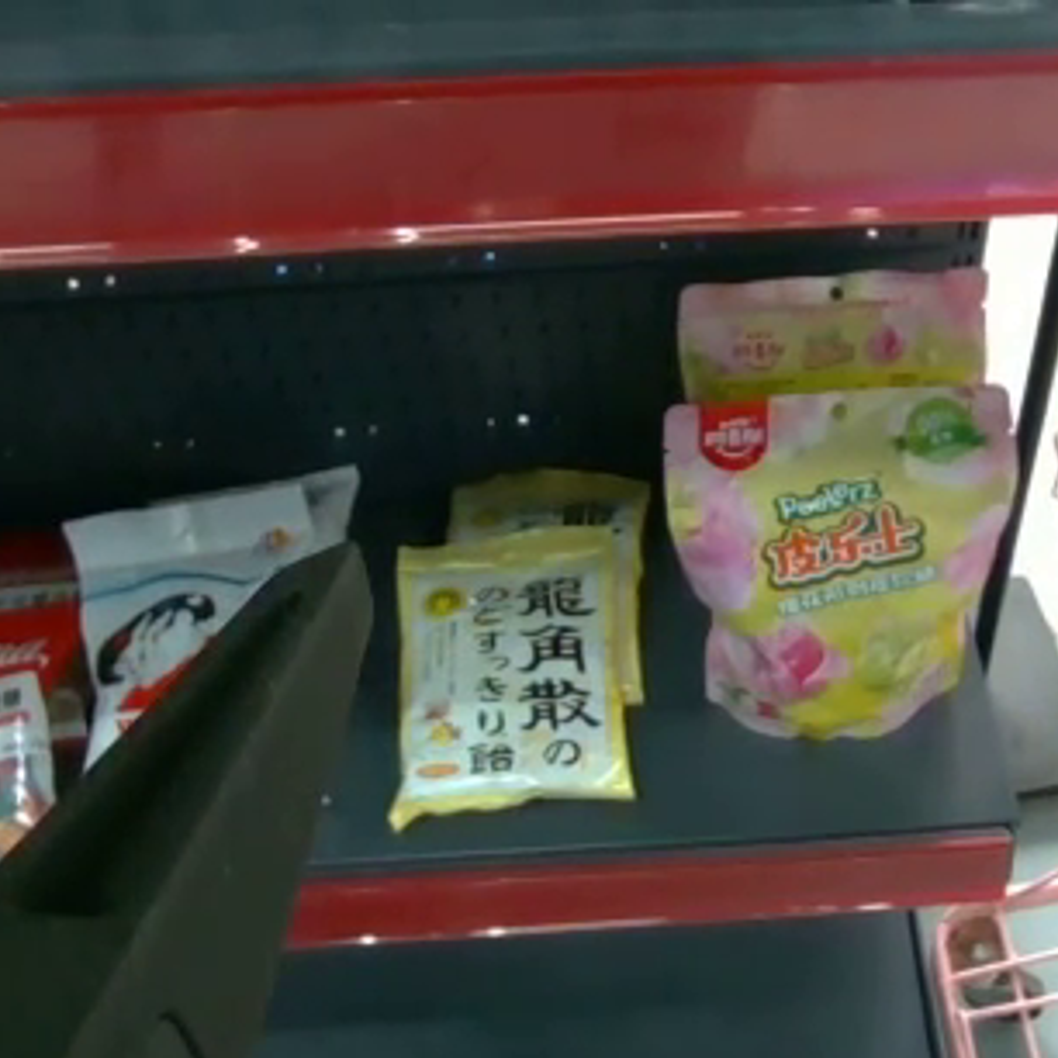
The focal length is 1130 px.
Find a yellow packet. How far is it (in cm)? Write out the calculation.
Pixel: (513, 703)
Endpoints: (403, 684), (610, 668)
Apparent size = √((610 - 403)² + (684 - 668)²) = 208 px
Real size ≈ 11.7 cm
Depth = focal length × real size / apparent size = 1130 × 11.7 / 208 = 63.6 cm
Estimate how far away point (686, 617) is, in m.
0.712
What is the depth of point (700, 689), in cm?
67.4
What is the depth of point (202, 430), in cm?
74.0
